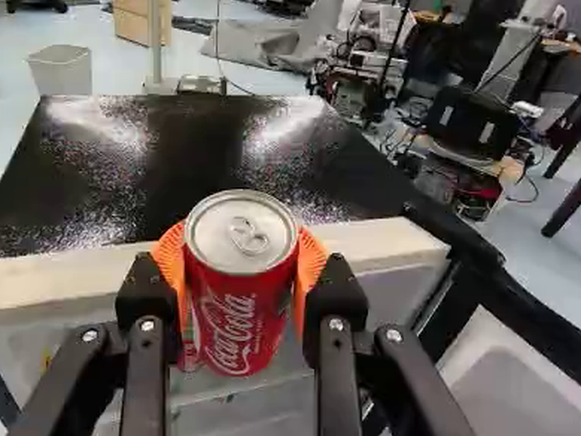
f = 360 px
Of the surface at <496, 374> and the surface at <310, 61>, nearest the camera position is the surface at <496, 374>.
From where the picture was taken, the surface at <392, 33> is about 2.2 m away.
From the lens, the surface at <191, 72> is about 2.8 m away.
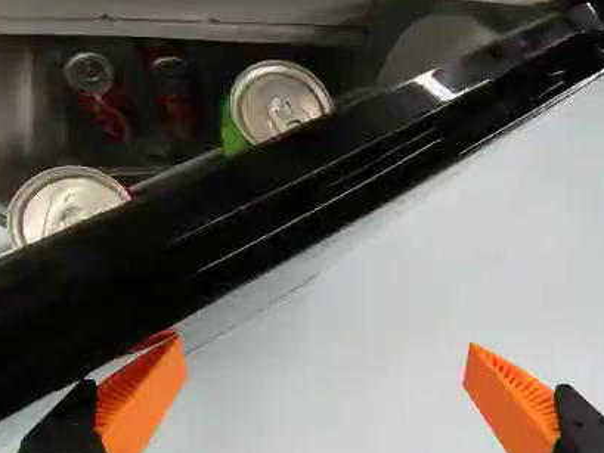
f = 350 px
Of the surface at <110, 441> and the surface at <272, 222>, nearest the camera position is the surface at <110, 441>.
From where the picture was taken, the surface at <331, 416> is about 0.8 m away.
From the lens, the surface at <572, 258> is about 1.1 m away.
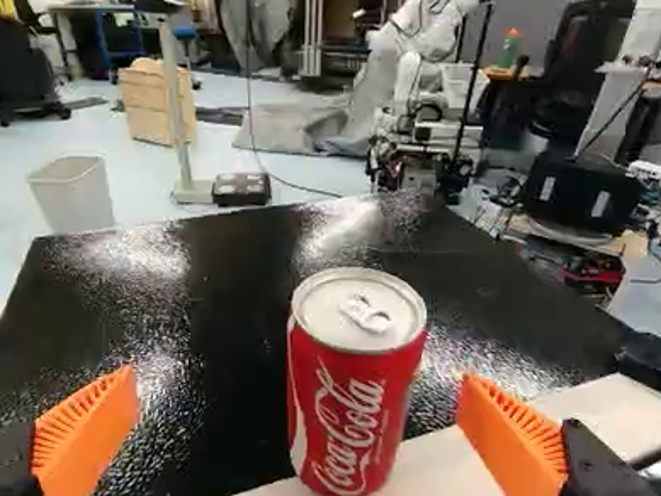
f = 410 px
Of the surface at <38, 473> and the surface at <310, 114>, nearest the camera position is the surface at <38, 473>.
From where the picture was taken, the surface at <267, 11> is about 7.3 m away.
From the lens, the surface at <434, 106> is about 2.3 m away.
